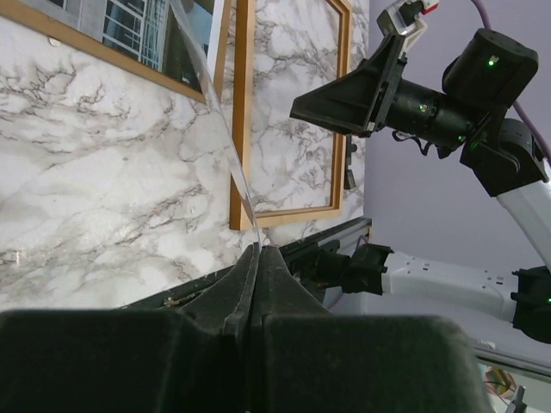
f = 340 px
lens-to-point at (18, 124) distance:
10.2 in
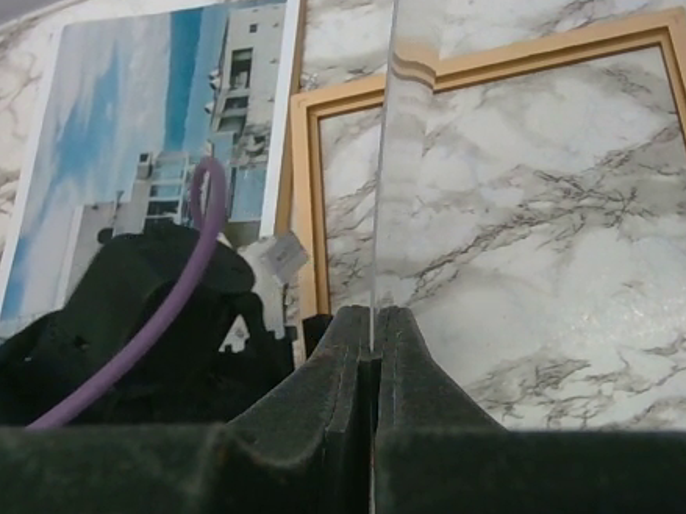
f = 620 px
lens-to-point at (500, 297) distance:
18.4 in
